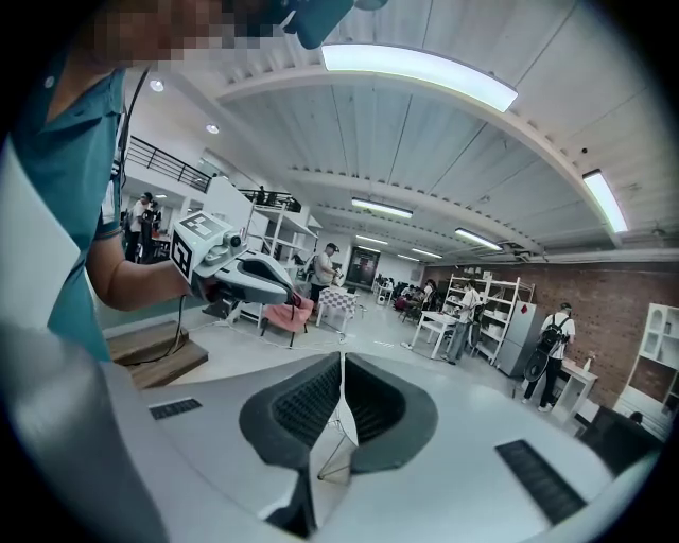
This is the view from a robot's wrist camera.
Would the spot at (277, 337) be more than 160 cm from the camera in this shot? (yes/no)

Yes.

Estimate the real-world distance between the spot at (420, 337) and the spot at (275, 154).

Straight line: 592 cm.

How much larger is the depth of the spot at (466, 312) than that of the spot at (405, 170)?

The gap is 55 cm.

